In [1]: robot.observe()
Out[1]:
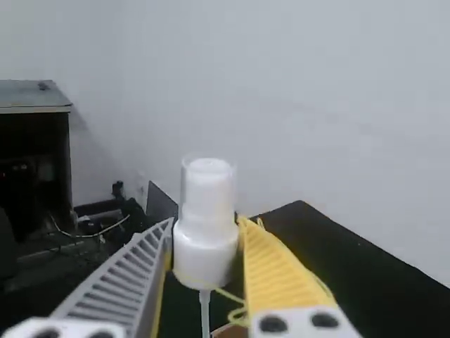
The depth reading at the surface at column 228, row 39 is 882 mm.
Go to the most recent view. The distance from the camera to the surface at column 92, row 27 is 1426 mm.
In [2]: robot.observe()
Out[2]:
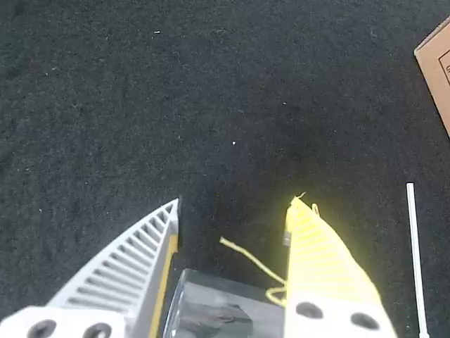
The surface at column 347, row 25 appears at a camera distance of 263 mm.
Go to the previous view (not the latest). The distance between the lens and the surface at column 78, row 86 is 1510 mm.
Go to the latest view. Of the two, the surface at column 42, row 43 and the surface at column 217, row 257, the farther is the surface at column 42, row 43.
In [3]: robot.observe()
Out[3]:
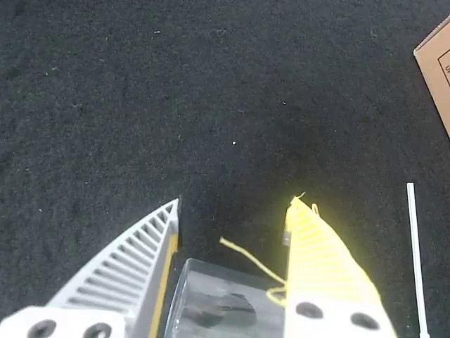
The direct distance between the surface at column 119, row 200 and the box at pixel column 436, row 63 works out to 243 mm.
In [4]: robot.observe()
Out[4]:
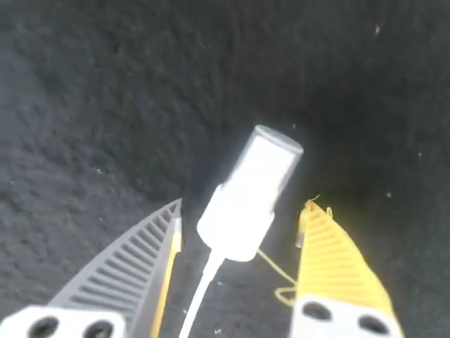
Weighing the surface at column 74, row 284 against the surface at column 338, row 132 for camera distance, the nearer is the surface at column 74, row 284.
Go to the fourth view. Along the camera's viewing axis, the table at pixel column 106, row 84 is 121 mm out.
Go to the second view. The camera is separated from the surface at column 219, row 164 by 201 mm.
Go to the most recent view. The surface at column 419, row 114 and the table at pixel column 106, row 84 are 119 mm apart.
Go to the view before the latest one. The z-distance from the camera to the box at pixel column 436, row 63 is 235 mm.
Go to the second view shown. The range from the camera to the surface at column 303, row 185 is 203 mm.
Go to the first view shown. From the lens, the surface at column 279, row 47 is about 751 mm away.
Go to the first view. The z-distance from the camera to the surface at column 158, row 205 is 1415 mm.
